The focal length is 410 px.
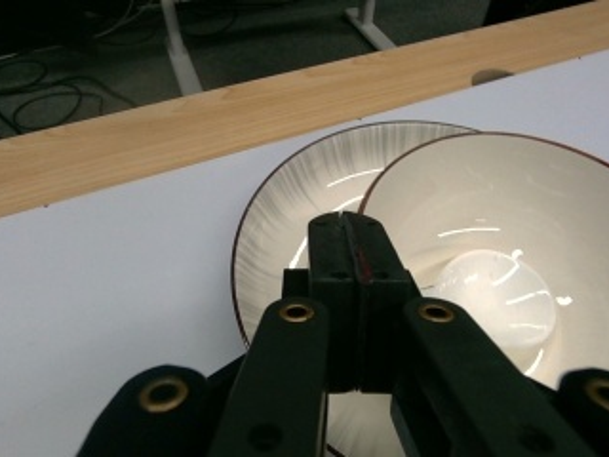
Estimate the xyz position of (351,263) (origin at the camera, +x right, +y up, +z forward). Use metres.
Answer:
(0.010, -0.008, 0.089)

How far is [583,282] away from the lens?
0.16 metres

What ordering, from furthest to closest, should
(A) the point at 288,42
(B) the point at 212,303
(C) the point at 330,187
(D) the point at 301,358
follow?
(A) the point at 288,42
(C) the point at 330,187
(B) the point at 212,303
(D) the point at 301,358

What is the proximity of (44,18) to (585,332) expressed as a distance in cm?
176.4

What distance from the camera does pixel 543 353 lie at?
0.16m

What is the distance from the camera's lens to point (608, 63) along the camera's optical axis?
1.077 feet

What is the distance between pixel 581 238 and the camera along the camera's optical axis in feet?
0.52

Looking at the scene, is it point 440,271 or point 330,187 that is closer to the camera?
point 440,271

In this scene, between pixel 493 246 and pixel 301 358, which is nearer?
pixel 301 358

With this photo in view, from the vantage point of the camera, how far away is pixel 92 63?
1.49 meters

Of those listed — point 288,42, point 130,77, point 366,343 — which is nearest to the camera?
point 366,343

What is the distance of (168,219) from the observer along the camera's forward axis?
22.7 cm

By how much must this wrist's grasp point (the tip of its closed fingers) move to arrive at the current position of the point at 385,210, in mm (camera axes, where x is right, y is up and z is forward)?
(21, 14, 40)

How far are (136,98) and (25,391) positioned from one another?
1392 mm

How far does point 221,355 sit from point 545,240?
0.472ft

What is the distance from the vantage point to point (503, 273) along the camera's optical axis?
16.8 cm

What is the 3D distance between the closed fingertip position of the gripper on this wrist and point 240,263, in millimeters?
73

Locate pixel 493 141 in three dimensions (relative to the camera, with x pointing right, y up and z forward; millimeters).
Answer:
(74, 34, 162)

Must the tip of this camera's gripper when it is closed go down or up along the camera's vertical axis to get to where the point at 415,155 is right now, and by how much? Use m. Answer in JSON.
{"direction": "up", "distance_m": 0.035}

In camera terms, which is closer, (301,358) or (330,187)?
(301,358)

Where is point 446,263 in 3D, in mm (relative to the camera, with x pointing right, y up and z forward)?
(58, -14, 170)

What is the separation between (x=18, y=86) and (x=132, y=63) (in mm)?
387

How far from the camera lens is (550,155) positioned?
0.522 ft

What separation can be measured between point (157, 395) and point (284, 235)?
14.5 cm

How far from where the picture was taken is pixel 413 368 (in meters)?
0.07

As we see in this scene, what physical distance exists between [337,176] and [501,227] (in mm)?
88

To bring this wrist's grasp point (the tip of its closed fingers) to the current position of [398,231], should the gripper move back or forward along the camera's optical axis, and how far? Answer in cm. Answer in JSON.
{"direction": "forward", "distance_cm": 5.0}
